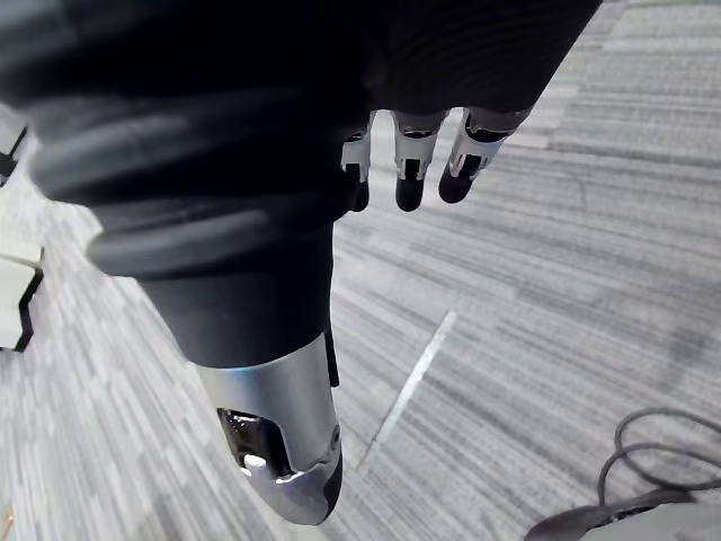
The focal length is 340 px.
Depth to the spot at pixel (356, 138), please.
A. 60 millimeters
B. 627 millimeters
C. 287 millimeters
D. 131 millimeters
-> D
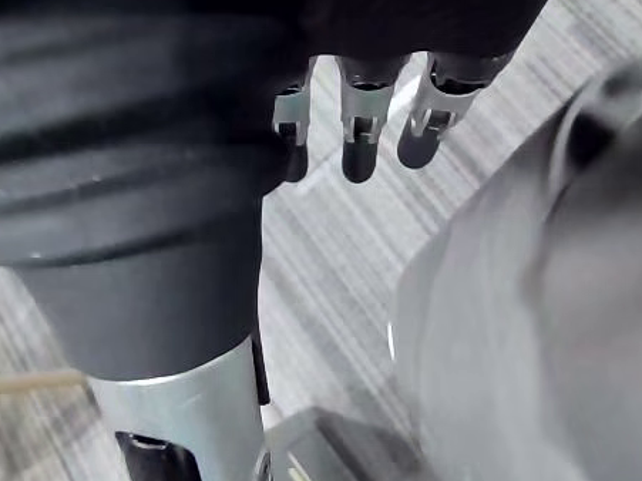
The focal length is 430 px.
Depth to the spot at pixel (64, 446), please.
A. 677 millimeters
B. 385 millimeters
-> A
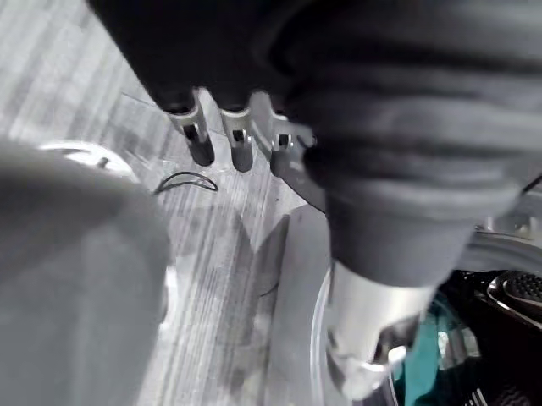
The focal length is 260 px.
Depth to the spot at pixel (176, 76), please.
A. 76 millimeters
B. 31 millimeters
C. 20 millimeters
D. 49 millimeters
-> A
